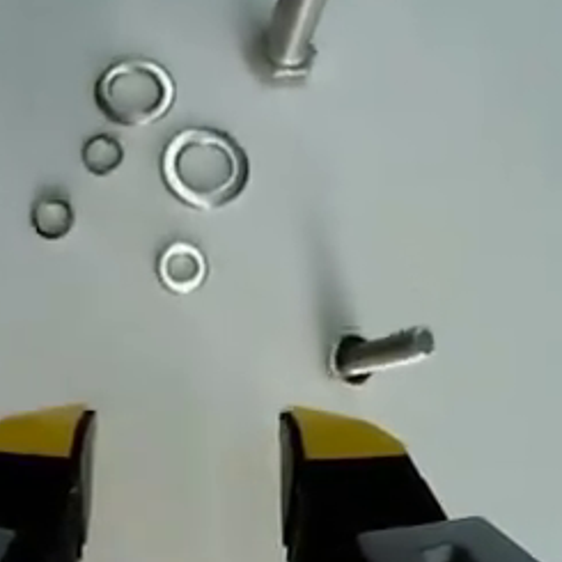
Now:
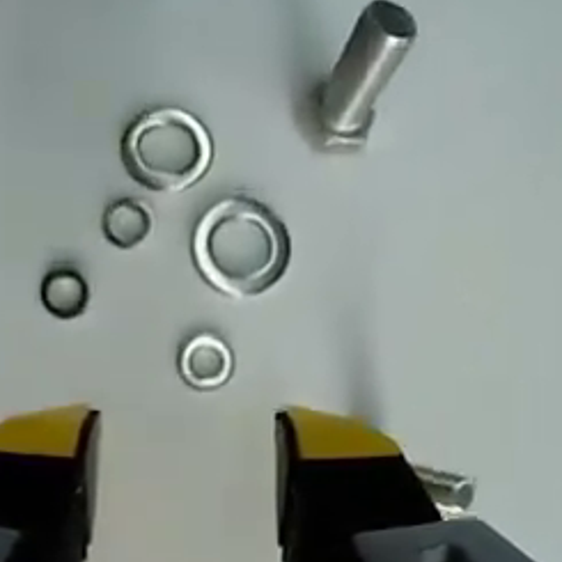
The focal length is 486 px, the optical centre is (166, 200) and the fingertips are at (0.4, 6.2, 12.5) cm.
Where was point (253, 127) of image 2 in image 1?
[208, 67]
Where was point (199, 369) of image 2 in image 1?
[177, 273]
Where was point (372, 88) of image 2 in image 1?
[308, 22]
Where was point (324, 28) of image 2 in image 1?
out of view
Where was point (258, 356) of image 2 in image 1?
[228, 260]
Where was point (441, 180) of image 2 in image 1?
[383, 103]
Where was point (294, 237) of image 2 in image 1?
[251, 156]
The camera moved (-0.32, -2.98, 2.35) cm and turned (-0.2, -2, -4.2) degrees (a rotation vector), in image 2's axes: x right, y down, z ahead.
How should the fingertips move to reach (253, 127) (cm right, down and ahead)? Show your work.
Same point in image 1: (208, 67)
Lens distortion: small
Corrected for the turn = (208, 67) rotated by (0.2, 2, 4.2) degrees = (235, 69)
Shift in y = 69 - 127 = -58 px
Pixels from centre = 69 - 200 = -131 px
Depth = (focal length × move down - pixels from centre × move ahead) / shift = (486 × (-2.98) - (-131) × 2.35) / (-58) = (-1448.28 - (-307.85)) / (-58) = -1140.43 / (-58) = 19.7 cm
Right of the camera = (x - centre x) × depth / focal length = (253 - 166) × 19.7 / 486 = 3.5 cm
Down from the camera = (y - centre y) × depth / focal length = (127 - 200) × 19.7 / 486 = -3.0 cm
From the fingertips = (right, down, depth) - fingertips = (3.5, -3.0, 19.7) - (0.4, 6.2, 12.5) = (3.1, -9.2, 7.2) cm
Between the fingers? no
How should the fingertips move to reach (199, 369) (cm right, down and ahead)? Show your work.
Same point in image 1: (177, 273)
Lens distortion: too large to triangulate
Estimated depth ≈ 15.8 cm
Right of the camera ≈ 1.1 cm
Down from the camera ≈ 5.8 cm
From the fingertips = (right, down, depth) - fingertips = (1.1, 5.8, 15.8) - (0.4, 6.2, 12.5) = (0.7, -0.4, 3.3) cm
Between the fingers? no
